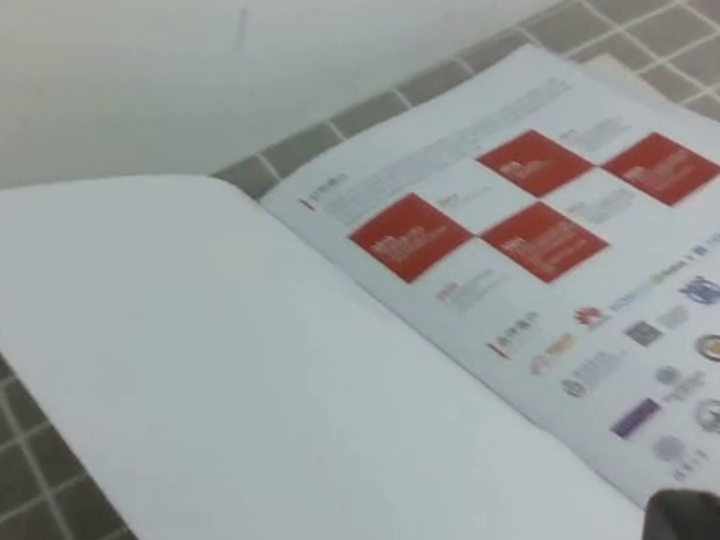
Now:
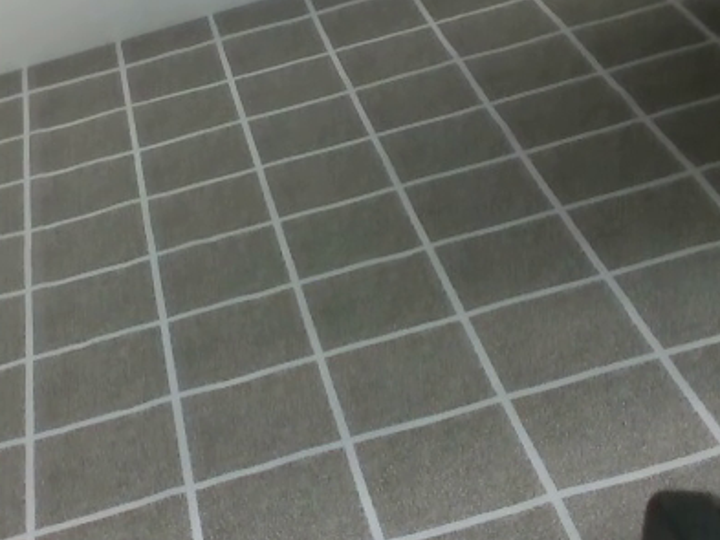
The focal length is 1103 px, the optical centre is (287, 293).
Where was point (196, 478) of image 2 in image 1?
out of view
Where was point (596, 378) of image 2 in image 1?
out of view
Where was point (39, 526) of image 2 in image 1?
out of view
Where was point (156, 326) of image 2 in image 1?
out of view
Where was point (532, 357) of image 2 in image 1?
out of view
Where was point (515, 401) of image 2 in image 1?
out of view
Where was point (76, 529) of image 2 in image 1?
out of view
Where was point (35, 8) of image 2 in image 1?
out of view
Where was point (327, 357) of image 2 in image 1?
out of view
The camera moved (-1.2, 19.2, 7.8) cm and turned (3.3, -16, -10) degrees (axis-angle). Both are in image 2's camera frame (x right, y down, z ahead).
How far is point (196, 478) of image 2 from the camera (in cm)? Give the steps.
Match in image 1: out of view, so can't triangulate
Depth by eye ≈ 35.4 cm
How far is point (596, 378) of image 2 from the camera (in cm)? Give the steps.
Match in image 1: out of view, so can't triangulate
Depth by eye ≈ 35.6 cm
